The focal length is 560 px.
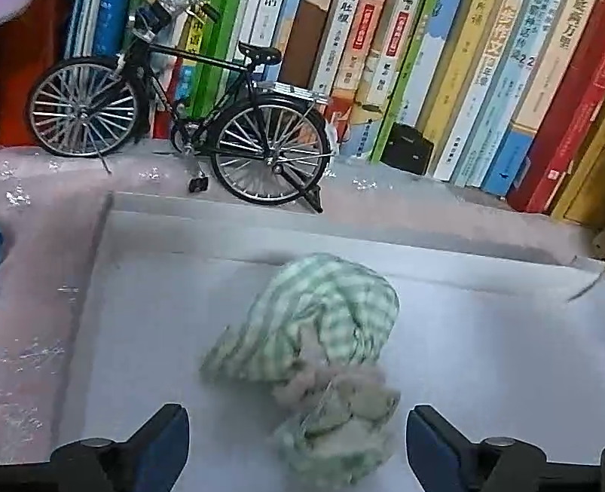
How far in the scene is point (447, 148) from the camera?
424 mm

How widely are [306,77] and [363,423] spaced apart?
0.249 meters

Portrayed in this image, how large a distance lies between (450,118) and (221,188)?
7.56 inches

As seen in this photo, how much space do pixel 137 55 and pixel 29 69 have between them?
0.064 meters

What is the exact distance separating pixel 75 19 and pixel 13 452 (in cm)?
23.5

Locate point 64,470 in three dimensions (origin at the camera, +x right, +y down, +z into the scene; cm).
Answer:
(-4.0, 3.7, 8.3)

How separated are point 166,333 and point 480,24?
0.984ft

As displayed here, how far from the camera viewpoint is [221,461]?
7.61 inches

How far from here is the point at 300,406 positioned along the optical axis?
18.7 centimetres

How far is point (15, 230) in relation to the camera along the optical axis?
0.253 m

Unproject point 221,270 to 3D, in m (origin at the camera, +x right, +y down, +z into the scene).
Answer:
(-0.039, 0.012, 0.266)

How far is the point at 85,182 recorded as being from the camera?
0.968 feet

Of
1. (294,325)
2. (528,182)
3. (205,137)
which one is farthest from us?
(528,182)

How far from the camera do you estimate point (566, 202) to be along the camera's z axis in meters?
0.415

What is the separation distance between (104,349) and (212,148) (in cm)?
14.1

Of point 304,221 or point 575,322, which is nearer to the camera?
point 304,221

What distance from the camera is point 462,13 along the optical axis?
0.359 meters

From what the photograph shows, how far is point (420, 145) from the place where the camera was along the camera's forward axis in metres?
0.416

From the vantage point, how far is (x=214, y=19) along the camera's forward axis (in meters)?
0.312

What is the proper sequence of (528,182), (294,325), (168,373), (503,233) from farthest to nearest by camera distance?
(528,182) → (503,233) → (168,373) → (294,325)

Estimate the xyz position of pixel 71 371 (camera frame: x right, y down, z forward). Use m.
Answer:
(-0.079, 0.042, 0.177)

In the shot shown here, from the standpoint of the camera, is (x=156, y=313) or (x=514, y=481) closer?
(x=514, y=481)

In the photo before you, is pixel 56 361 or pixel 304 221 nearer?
pixel 56 361
